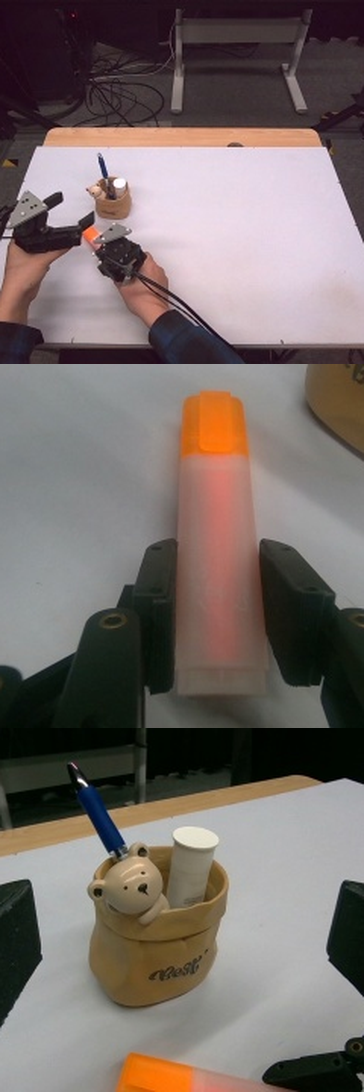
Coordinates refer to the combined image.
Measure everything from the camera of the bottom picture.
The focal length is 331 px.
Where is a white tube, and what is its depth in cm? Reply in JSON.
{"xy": [191, 868], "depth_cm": 18.8}
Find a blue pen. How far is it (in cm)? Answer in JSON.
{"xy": [93, 807], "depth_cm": 18.6}
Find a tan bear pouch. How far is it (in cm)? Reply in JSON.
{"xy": [158, 963], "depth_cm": 18.5}
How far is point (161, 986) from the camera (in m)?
0.198
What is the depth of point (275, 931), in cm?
27.7
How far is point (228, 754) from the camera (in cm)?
265.4
